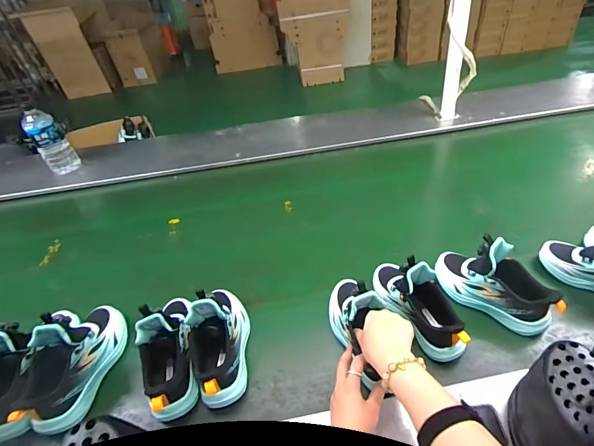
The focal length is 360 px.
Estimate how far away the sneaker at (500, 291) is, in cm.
66.0
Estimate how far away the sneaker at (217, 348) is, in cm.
61.1
